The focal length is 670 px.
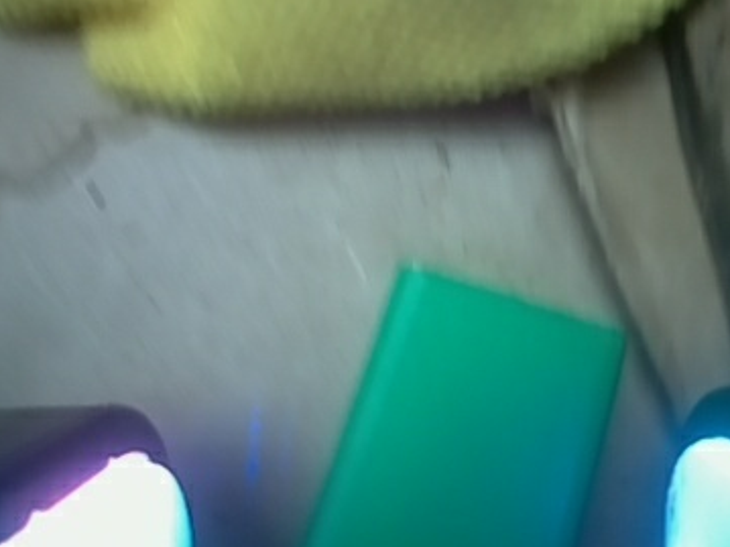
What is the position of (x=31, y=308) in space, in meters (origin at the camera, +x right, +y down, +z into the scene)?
(-0.045, 0.005, 0.092)

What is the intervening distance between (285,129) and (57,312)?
39mm

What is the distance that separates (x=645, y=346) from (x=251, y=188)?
58 mm

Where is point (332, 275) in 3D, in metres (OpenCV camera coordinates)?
(-0.005, 0.000, 0.093)

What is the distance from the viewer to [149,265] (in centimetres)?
9.3

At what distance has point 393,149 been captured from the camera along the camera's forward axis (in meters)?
0.095

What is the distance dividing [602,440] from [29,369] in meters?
0.074

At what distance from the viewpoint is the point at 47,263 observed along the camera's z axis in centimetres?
9.3

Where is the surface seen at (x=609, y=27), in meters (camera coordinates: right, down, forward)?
(0.028, -0.028, 0.074)

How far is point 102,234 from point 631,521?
0.080 metres

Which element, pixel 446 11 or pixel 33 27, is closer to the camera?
pixel 446 11

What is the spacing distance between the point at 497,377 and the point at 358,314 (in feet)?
0.073

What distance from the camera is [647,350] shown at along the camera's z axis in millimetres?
89

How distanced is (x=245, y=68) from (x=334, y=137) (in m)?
0.018

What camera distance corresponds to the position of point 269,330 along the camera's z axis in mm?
92

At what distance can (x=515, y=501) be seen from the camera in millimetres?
77

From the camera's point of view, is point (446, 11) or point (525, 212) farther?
point (525, 212)

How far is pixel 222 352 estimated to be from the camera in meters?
0.091

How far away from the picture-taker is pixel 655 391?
0.089 m

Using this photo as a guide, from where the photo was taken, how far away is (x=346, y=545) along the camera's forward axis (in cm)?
7.6

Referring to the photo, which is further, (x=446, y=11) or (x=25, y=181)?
(x=25, y=181)
